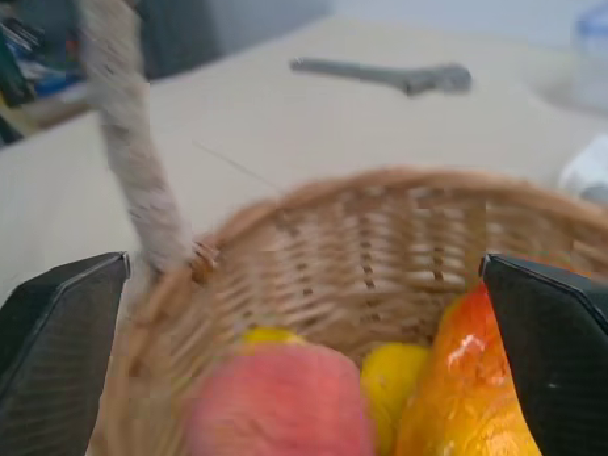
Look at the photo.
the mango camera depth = 6.2 inches
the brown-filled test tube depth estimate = brown-filled test tube not found
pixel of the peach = 280,448
